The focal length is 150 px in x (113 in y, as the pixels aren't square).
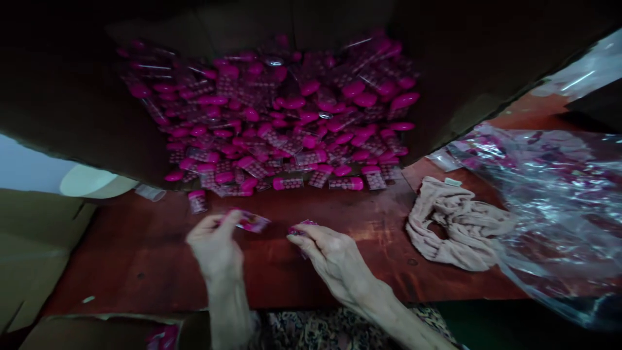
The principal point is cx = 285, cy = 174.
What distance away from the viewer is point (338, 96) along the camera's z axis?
1.010 feet

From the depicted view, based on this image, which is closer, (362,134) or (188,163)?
(362,134)

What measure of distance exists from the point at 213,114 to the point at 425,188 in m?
0.472

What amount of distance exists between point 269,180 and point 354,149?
8.57 inches

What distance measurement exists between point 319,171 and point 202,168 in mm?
270

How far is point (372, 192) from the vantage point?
320 mm

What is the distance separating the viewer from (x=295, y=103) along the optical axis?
12.66 inches

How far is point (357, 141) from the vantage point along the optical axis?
31.1 centimetres

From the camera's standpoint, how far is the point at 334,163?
0.357 metres

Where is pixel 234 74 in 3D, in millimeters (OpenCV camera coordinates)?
(-94, -246, 285)

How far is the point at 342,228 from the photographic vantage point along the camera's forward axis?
293mm

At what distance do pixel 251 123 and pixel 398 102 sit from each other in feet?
0.969

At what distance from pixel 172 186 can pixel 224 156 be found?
5.91 inches

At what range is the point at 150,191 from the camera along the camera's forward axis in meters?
0.382

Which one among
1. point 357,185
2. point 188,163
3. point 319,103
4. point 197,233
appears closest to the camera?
point 197,233

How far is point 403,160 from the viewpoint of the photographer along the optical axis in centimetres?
32.3

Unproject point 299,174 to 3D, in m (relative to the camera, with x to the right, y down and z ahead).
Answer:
(0.032, 0.003, 0.350)

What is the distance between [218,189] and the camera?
0.362 metres

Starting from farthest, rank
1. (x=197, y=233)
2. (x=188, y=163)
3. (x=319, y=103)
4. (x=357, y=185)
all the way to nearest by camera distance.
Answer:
(x=188, y=163), (x=357, y=185), (x=319, y=103), (x=197, y=233)

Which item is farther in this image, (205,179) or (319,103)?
(205,179)

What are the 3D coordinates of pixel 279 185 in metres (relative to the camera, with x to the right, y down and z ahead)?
(-0.012, 0.035, 0.343)

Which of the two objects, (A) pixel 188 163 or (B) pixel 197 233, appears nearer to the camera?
(B) pixel 197 233

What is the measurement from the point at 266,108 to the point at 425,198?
412 millimetres
